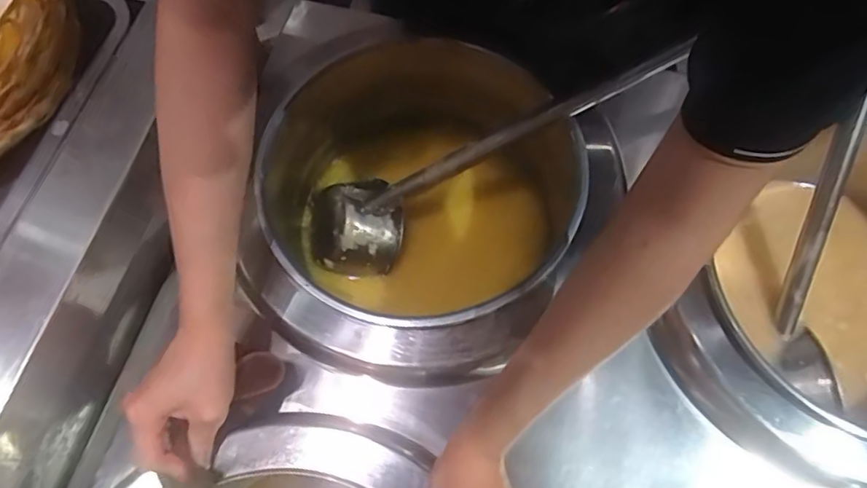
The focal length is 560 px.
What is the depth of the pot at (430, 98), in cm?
55.6
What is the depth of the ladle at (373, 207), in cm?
54.2
